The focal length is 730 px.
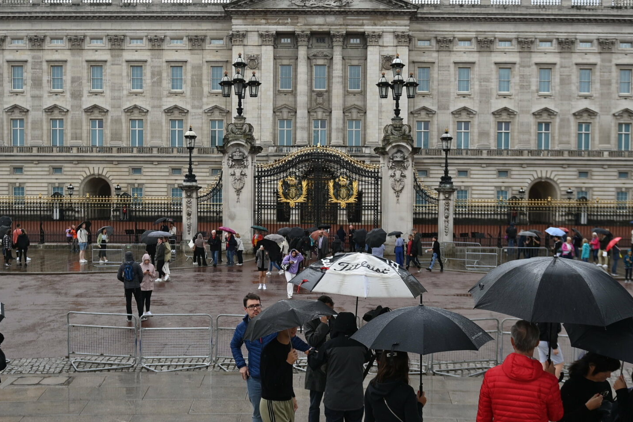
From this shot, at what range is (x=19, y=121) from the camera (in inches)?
2406

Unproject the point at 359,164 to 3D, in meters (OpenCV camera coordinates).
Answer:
(1.97, -2.11, 33.58)

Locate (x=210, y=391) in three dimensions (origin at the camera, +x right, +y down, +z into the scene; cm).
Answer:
(-158, 270, 1079)

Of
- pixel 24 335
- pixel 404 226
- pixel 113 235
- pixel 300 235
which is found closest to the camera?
pixel 24 335

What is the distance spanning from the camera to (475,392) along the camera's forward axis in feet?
36.1

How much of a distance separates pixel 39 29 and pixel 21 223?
25637 mm

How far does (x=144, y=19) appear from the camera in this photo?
60.6 m

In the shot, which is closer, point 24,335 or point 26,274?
point 24,335

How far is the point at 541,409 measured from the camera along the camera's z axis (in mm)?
5240

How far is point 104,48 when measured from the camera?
6099 centimetres

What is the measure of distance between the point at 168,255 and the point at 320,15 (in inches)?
1511

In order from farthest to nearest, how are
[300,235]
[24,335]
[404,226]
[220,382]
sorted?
[404,226], [300,235], [24,335], [220,382]

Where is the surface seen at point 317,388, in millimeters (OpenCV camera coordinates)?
(9, 1927, 7868)

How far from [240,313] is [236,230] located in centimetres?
1378

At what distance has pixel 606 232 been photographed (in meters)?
29.3

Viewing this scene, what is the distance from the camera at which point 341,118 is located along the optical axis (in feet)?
194

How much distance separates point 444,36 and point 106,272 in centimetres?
4197

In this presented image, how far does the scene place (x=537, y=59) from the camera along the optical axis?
60.5 m

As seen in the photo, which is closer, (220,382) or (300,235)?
(220,382)

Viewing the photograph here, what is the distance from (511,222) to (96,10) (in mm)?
38947

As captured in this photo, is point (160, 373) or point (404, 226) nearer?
point (160, 373)

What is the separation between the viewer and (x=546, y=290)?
6.20 meters

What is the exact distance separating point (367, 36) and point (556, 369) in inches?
2083
